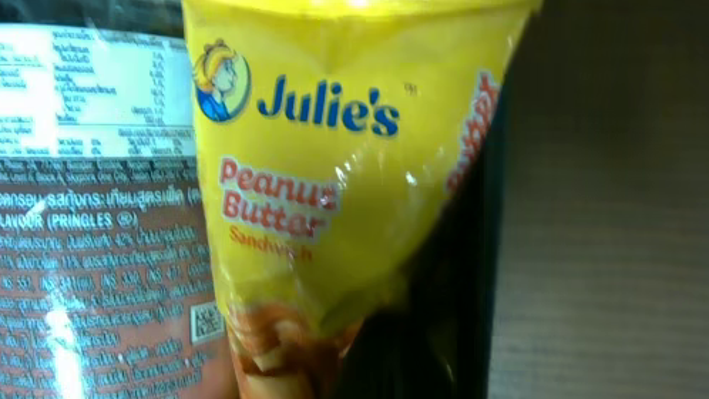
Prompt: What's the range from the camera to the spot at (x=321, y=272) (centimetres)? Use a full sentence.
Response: From where the picture was taken, the spot at (x=321, y=272) is about 8.9 cm away.

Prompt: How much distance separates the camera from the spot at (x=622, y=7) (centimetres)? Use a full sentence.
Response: The range from the camera to the spot at (x=622, y=7) is 13.7 cm.

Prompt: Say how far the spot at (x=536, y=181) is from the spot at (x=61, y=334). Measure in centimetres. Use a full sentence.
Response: The spot at (x=61, y=334) lies at a distance from the spot at (x=536, y=181) of about 13.1 cm.

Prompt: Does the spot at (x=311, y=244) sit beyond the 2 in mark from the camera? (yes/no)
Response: Yes.

